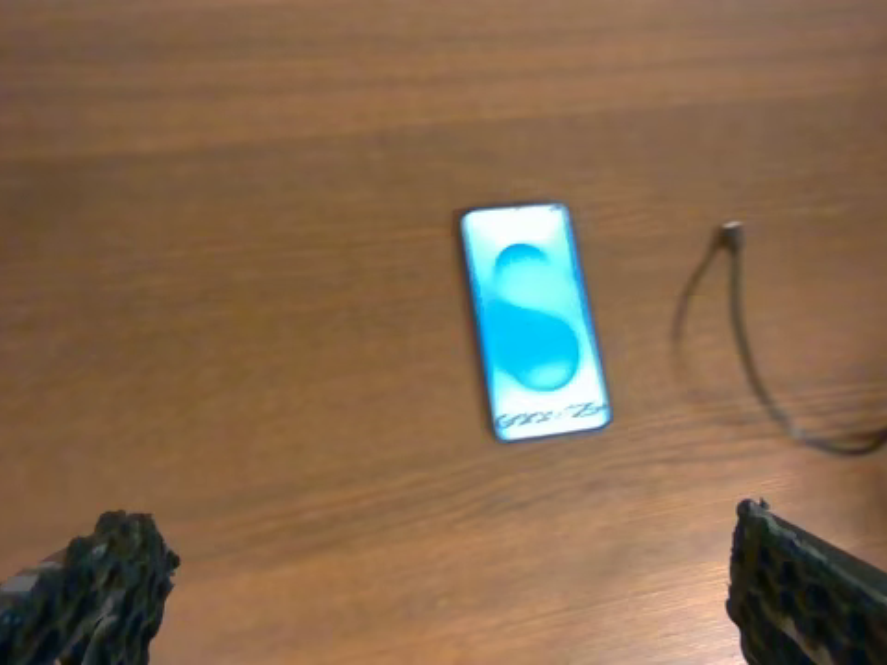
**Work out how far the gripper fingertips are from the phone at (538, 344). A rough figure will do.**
30 centimetres

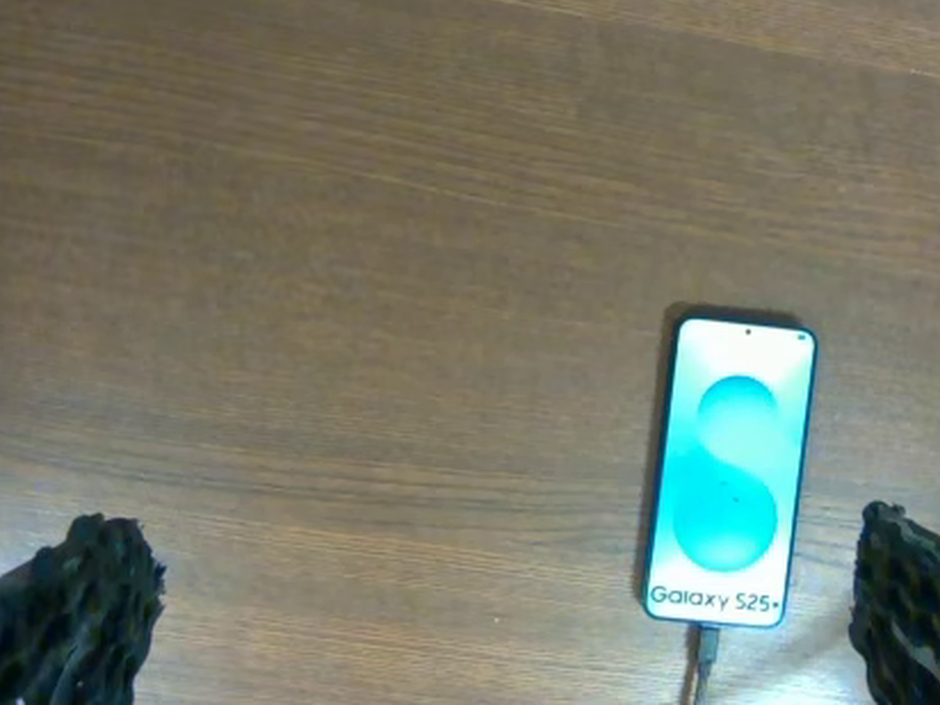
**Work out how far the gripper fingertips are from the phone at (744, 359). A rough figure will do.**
31 centimetres

